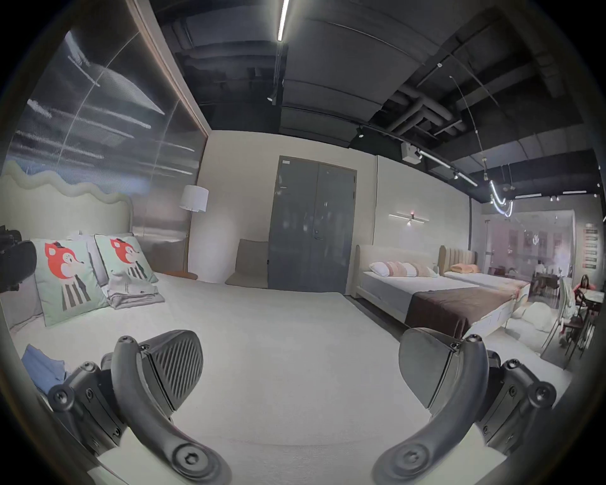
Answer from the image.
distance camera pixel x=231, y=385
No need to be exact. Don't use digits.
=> thirty-six centimetres
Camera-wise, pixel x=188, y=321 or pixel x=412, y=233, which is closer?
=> pixel x=188, y=321
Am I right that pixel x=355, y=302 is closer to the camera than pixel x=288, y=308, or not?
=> nope
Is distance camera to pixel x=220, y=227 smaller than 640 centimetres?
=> yep
